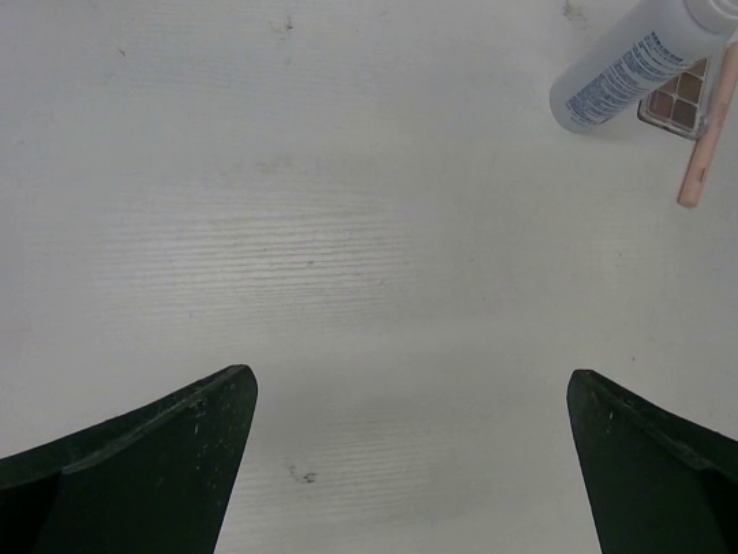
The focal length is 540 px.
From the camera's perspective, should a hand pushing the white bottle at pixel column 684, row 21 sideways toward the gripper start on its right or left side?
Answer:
right
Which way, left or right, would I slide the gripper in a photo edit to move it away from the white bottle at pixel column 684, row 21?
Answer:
left
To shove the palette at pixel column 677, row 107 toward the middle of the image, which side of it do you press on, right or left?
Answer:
right
